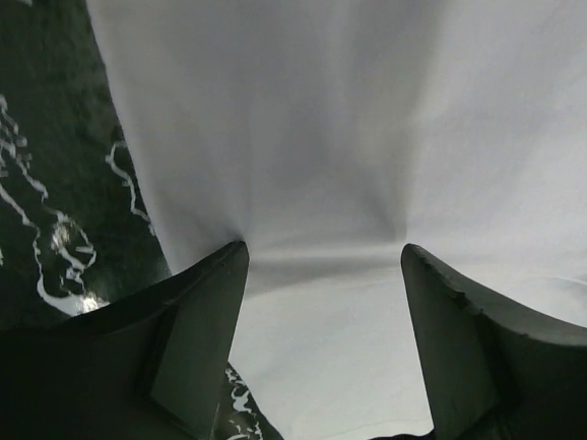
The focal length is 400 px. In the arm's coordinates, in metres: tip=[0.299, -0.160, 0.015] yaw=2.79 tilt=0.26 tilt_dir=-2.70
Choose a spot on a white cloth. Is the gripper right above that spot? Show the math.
White cloth: pixel (332, 110)
Where the gripper would land: (318, 239)
Gap right in the image: about 0.005 m
Gap up in the image: about 0.054 m
Image right, in the arm's axes = (cos(yaw), sin(yaw)) = (cos(2.79), sin(2.79)) = (-0.939, 0.344)
Image up, in the arm's axes = (-sin(yaw), cos(yaw)) = (-0.344, -0.939)
Move = gap right * image right + gap up * image up = 0.005 * (-0.939, 0.344) + 0.054 * (-0.344, -0.939) = (-0.023, -0.049) m
Target = tip + move = (0.299, -0.160) + (-0.023, -0.049) = (0.276, -0.209) m
Distance to move = sqrt((-0.023)^2 + (-0.049)^2) = 0.054 m
Lined up (within 0.02 m)? 0.054 >= 0.02, so no
